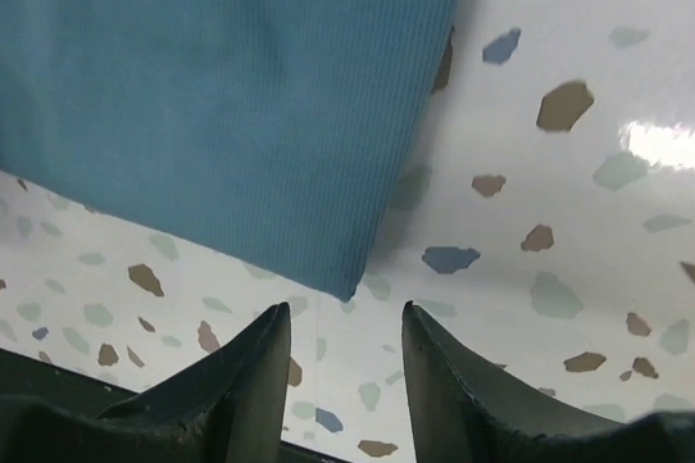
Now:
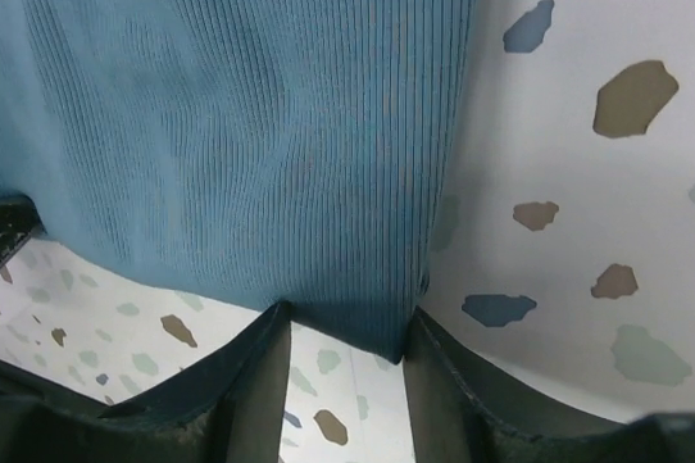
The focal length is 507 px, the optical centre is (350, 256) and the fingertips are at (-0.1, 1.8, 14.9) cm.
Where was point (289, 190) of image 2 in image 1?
[280, 153]
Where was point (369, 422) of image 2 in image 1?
[325, 363]
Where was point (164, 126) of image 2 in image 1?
[172, 85]
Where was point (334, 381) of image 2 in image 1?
[297, 325]
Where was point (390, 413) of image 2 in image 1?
[345, 353]
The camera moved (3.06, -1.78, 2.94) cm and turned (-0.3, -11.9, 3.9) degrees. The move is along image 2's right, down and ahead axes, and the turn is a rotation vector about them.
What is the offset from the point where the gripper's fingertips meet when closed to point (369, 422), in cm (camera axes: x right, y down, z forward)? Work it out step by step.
Match in image 1: (325, 363)
Lens distortion: small
Without the rotation = (325, 363) rotated by (0.3, 11.9, -3.9) degrees = (438, 359)
Disparity in x = 438 − 369 = 69 px
Pixels from centre = 438 − 350 = 88 px
Depth = (focal length × move right − pixels from centre × move ahead) / disparity = (507 × 3.06 − 88 × 2.94) / 69 = (1551.42 − 258.72) / 69 = 1292.7 / 69 = 18.7 cm
Right of the camera = (x − centre x) × depth / focal length = (369 − 350) × 18.7 / 507 = 0.7 cm
Down from the camera = (y − centre y) × depth / focal length = (422 − 256) × 18.7 / 507 = 6.1 cm
From the fingertips = (right, down, depth) − fingertips = (0.7, 6.1, 18.7) − (-0.1, 1.8, 14.9) = (0.8, 4.3, 3.8) cm
Is that point where the fingertips would close? no
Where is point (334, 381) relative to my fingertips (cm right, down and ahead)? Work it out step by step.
Match in image 1: (297, 325)
Lens distortion: small
Without the rotation = (297, 325) rotated by (0.3, 11.9, -3.9) degrees = (407, 322)
Disparity in x = 407 − 334 = 73 px
Pixels from centre = 407 − 350 = 57 px
Depth = (focal length × move right − pixels from centre × move ahead) / disparity = (507 × 3.06 − 57 × 2.94) / 73 = (1551.42 − 167.58) / 73 = 1383.84 / 73 = 19.0 cm
Right of the camera = (x − centre x) × depth / focal length = (334 − 350) × 19.0 / 507 = -0.6 cm
Down from the camera = (y − centre y) × depth / focal length = (381 − 256) × 19.0 / 507 = 4.7 cm
From the fingertips = (right, down, depth) − fingertips = (-0.6, 4.7, 19.0) − (-0.1, 1.8, 14.9) = (-0.5, 2.9, 4.1) cm
Is that point where the fingertips would close? no
